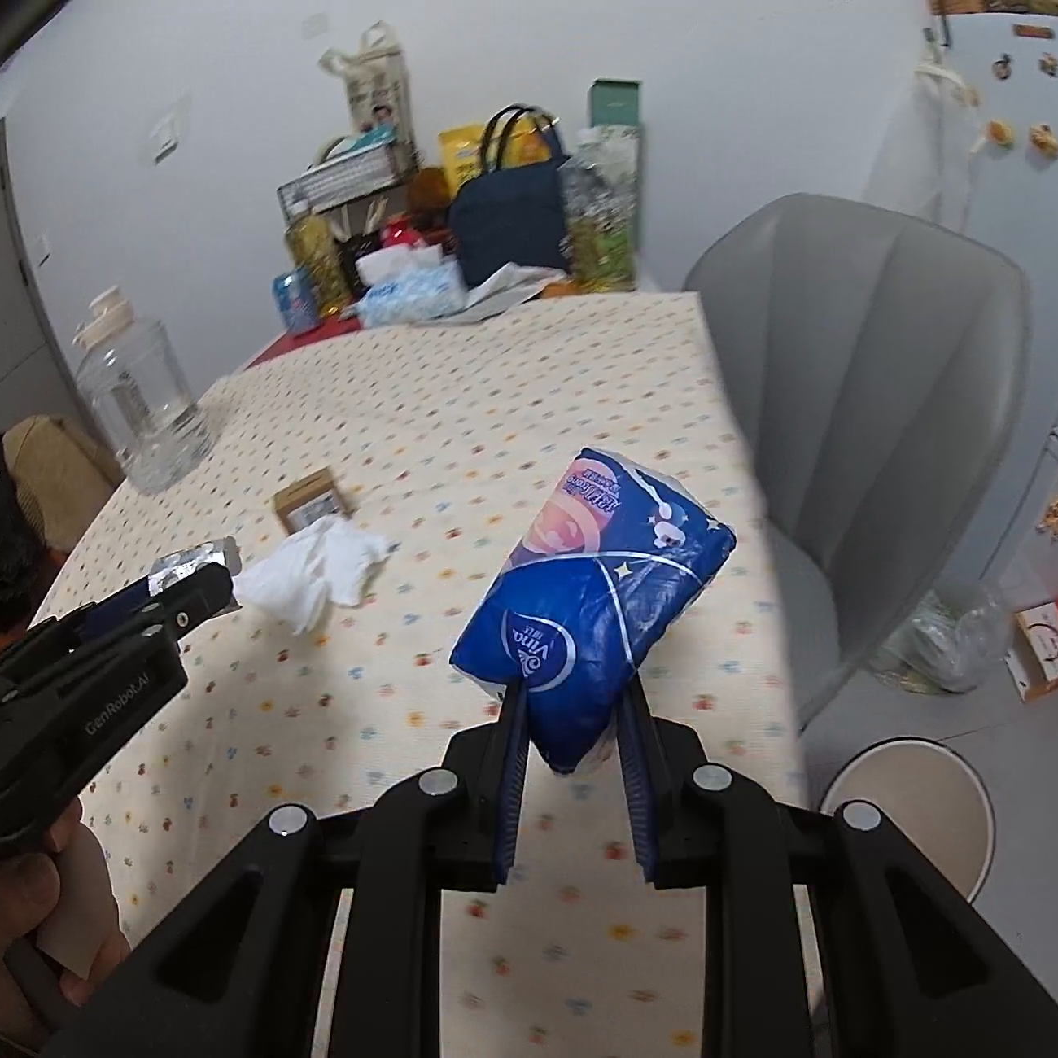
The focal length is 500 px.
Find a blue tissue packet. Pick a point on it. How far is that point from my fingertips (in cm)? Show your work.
Where the fingertips would meet: pixel (571, 695), depth ≈ 12.9 cm
Blue tissue packet: pixel (619, 548), depth ≈ 11.7 cm
Forward = object depth - fingertip depth = 11.7 - 12.9 = -1.2 cm
Right of the fingertips ≈ 1.1 cm
Down from the fingertips ≈ -3.9 cm
Straight-line distance = √(forward² + right² + down²) = √((-1.2)² + 1.1² + (-3.9)²) = 4.2 cm
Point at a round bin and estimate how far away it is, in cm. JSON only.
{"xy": [936, 798], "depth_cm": 44.9}
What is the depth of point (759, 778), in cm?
17.4
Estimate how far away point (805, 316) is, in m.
0.53
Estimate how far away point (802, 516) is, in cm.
64.1
